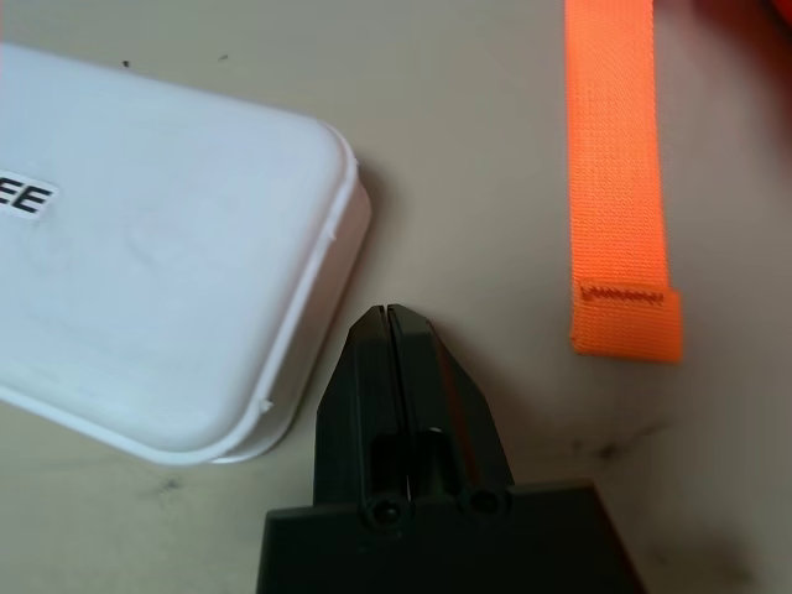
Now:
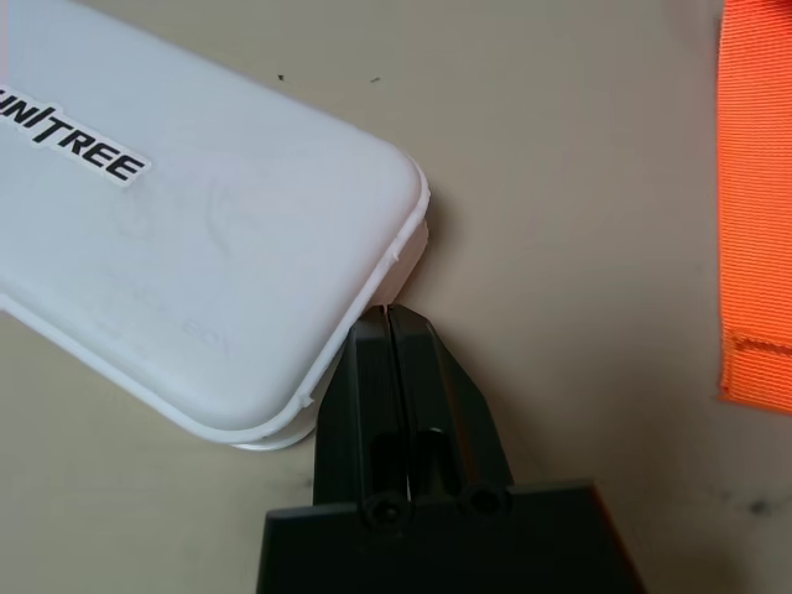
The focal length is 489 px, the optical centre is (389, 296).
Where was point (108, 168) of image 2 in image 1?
[14, 204]
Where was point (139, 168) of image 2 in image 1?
[46, 197]
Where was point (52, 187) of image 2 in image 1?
out of view
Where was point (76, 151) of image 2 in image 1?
out of view
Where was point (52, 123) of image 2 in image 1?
out of view
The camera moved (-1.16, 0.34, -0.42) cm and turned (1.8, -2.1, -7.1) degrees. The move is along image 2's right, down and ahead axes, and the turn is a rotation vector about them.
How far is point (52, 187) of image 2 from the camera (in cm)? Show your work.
In image 1: out of view, so can't triangulate
Depth by eye ≈ 12.7 cm
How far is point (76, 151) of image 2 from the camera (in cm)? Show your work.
In image 1: out of view, so can't triangulate
Depth by eye ≈ 12.9 cm
